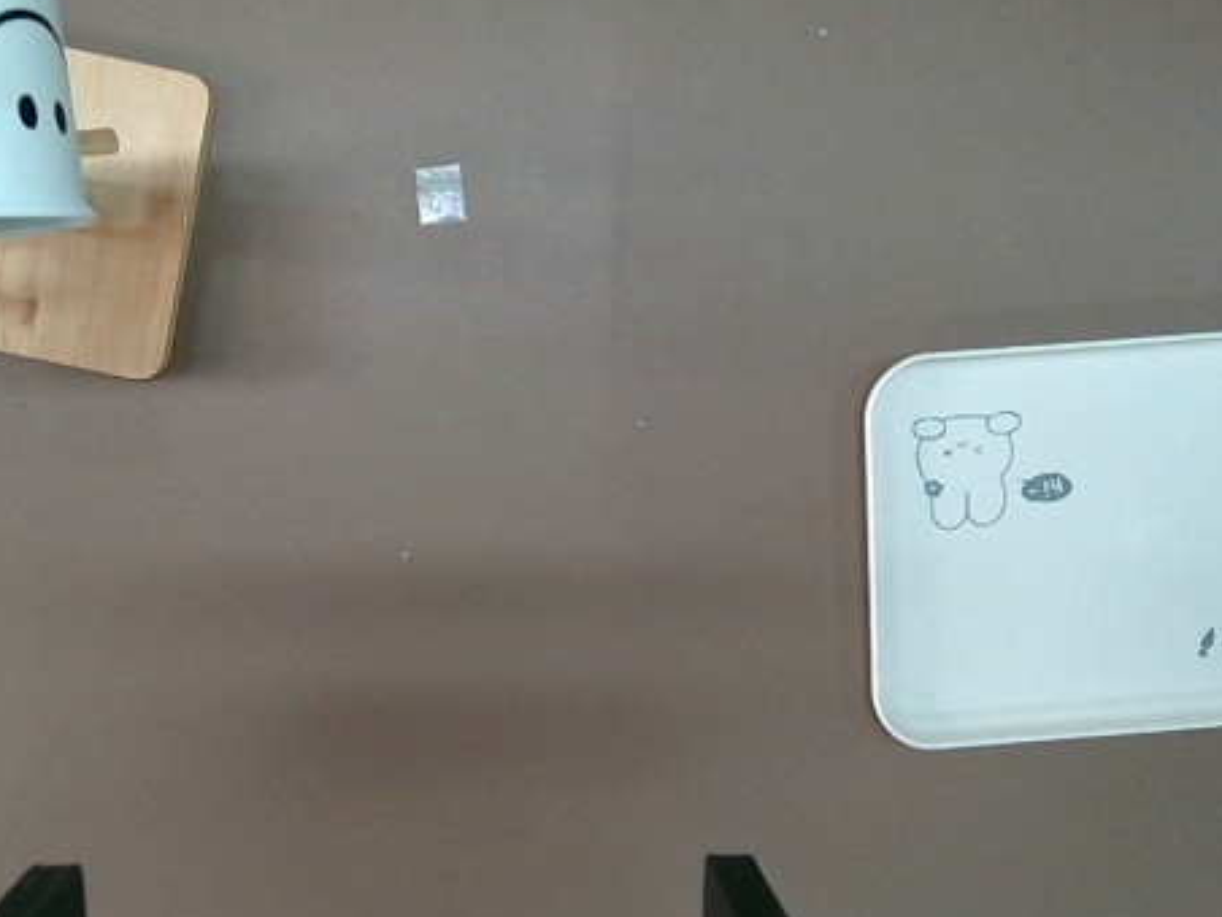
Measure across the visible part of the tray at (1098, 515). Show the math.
Actual size ~ 21.9 cm
Edge pixels: (1086, 345), (1114, 731)
Size in pixels = sqrt((1114 - 1086)**2 + (731 - 345)**2) = 387 px
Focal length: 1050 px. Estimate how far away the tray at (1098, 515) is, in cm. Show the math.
Depth = focal length * actual size / size in pixels = 1050 * 21.9 / 387 = 59.4 cm
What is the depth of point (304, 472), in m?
0.573
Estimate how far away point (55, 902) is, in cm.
13.9
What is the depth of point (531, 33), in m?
0.546
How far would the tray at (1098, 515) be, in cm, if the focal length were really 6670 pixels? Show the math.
Depth = focal length * actual size / size in pixels = 6670 * 21.9 / 387 = 377.4 cm
